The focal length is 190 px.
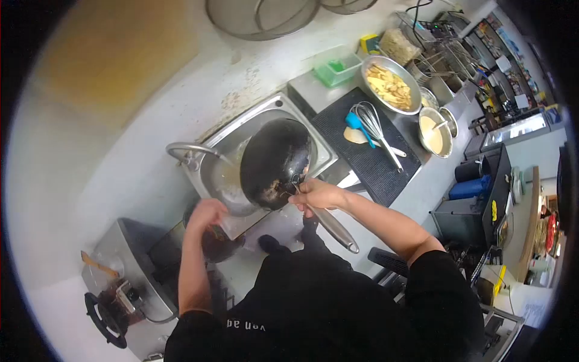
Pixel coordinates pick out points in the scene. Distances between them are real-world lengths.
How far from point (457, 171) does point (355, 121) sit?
2055mm

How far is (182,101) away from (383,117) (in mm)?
710

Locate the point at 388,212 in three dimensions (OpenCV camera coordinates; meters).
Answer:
(0.195, 0.045, 0.324)

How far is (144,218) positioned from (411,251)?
908 millimetres

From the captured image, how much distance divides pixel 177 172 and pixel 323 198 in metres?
0.592

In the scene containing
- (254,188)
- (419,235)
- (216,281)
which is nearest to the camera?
(419,235)

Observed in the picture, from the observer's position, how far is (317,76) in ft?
2.091

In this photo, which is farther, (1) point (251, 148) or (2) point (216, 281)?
(2) point (216, 281)

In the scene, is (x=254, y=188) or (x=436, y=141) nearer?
(x=254, y=188)

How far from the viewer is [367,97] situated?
648mm

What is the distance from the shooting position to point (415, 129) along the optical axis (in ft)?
2.179

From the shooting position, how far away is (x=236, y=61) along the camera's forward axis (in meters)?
0.372

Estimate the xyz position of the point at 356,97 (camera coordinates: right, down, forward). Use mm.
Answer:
(268, -363, 633)

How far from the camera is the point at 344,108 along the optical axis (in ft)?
2.042

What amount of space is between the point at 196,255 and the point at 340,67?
85.6cm

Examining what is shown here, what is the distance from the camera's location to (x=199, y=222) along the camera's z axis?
41.4 cm

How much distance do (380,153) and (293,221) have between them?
0.897m

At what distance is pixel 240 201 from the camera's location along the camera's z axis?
747 mm

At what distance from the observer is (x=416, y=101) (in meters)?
0.604

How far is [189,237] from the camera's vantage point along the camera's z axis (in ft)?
1.288

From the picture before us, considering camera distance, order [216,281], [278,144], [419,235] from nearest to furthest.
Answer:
1. [419,235]
2. [278,144]
3. [216,281]

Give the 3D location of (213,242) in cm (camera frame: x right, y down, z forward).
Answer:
(-46.1, 32.5, 104.4)
